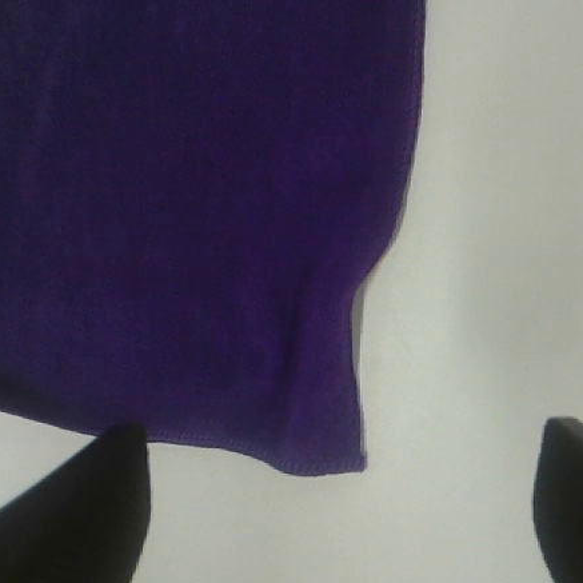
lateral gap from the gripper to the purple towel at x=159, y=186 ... Left: 0.068 metres.
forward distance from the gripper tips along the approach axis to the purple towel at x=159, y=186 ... 0.163 metres.
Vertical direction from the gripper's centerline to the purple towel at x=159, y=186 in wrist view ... Up.
